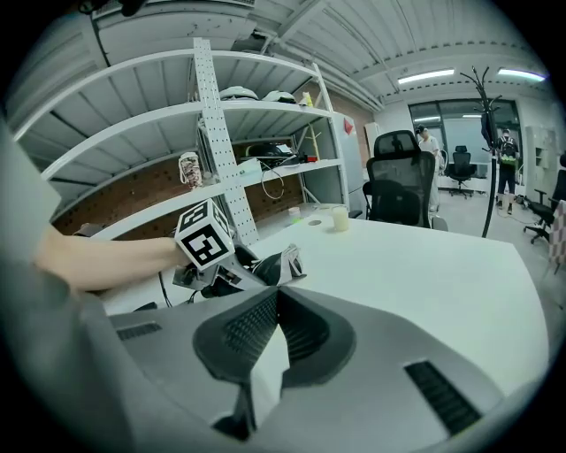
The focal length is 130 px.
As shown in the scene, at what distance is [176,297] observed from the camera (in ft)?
1.513

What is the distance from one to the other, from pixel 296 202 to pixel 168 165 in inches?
55.43

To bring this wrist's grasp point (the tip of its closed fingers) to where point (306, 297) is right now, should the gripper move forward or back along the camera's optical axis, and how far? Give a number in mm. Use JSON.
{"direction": "back", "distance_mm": 18}

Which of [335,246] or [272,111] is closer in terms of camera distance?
[335,246]

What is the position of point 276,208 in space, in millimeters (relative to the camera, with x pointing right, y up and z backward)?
(-70, 174, -1543)

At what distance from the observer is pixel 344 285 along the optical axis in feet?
0.774

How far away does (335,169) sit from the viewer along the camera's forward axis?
1.228 meters

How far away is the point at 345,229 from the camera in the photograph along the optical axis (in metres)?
0.435

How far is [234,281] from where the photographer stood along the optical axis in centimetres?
22.1

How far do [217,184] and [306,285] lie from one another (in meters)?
0.558

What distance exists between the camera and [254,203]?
55.09 inches

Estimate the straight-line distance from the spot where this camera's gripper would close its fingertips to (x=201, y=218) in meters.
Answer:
0.132

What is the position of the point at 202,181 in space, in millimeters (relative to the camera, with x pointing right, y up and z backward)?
(-398, 206, -590)

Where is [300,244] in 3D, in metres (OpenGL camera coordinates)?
(0.058, -0.070, -0.429)

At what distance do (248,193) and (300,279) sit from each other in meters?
1.221

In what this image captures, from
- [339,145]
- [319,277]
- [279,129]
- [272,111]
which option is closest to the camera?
[319,277]

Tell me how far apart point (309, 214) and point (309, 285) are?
3.054 ft

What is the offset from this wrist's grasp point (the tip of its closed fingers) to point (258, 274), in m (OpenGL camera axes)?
(-0.042, -0.053, -0.156)

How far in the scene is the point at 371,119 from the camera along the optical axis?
2.857 m

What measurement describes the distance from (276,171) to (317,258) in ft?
1.865

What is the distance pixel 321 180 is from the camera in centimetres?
139.7

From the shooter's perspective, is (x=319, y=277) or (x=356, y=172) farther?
(x=356, y=172)

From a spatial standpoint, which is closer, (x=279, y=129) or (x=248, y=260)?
(x=248, y=260)

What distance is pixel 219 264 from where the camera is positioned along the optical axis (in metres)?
0.193

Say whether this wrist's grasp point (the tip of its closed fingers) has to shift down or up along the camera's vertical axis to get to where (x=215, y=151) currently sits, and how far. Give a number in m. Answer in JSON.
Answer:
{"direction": "up", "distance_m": 0.384}

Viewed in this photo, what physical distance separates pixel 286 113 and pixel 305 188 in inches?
34.86

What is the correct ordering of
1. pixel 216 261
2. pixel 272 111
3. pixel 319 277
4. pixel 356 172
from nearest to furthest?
pixel 216 261
pixel 319 277
pixel 272 111
pixel 356 172
